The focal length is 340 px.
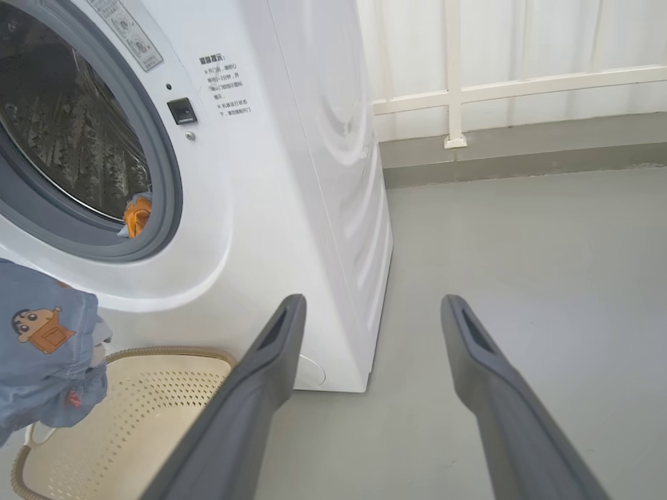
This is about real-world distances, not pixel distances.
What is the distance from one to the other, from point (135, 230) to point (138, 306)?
4.46 inches

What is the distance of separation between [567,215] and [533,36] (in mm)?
497

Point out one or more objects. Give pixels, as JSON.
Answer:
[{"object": "hanging garment", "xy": [8, 341]}]

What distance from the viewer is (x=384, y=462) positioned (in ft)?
1.41

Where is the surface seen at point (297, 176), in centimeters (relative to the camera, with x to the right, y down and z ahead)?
(-3.1, -6.8, 31.7)

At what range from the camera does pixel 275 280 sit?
395mm

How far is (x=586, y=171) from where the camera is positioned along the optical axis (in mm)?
879

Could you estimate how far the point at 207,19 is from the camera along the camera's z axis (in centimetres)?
24.8

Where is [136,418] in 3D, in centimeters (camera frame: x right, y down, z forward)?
(-32.5, 28.1, 58.3)

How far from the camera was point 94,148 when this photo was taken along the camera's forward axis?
0.59 m

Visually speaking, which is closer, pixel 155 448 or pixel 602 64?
pixel 155 448

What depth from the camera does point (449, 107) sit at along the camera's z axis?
3.098 ft

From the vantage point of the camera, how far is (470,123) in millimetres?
1048

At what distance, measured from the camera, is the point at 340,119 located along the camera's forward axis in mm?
435

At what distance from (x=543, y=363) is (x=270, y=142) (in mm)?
487

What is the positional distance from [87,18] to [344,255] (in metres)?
0.33

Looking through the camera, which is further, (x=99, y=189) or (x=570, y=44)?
(x=570, y=44)

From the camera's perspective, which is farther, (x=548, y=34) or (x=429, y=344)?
(x=548, y=34)
